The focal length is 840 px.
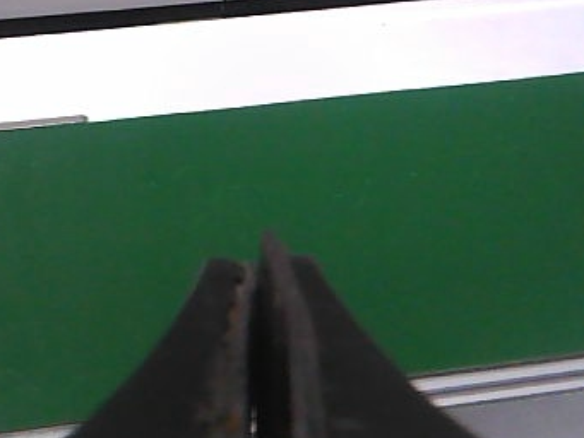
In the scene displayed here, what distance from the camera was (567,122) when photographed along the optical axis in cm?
39.7

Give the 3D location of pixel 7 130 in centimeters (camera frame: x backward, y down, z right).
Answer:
(-38.0, -4.0, -13.0)

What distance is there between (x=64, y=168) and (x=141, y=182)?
35mm

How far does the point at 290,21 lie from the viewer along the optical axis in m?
0.557

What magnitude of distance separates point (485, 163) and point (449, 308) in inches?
3.25

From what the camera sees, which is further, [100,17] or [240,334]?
[100,17]

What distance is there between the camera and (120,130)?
0.383 meters

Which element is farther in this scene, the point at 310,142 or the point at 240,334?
the point at 310,142

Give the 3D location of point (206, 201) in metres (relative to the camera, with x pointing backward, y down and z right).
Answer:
(-0.357, -0.008, -0.036)

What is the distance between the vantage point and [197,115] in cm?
39.2

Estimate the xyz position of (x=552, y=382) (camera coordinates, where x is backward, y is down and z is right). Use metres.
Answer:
(-0.319, 0.058, 0.093)

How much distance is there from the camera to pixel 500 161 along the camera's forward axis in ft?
1.238

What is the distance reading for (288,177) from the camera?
368mm

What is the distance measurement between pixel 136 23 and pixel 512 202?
0.993 feet

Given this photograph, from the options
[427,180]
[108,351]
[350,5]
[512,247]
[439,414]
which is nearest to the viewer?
[439,414]

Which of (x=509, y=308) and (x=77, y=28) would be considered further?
(x=77, y=28)

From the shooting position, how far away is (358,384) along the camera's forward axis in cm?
8.1

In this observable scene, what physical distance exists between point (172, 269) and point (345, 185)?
0.276ft

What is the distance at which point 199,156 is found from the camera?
37.4cm

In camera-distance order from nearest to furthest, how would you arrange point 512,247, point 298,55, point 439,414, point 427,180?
point 439,414 → point 512,247 → point 427,180 → point 298,55

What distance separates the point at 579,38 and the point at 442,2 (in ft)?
0.303

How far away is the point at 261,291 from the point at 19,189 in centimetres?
28.0

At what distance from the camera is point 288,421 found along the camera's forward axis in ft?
0.281
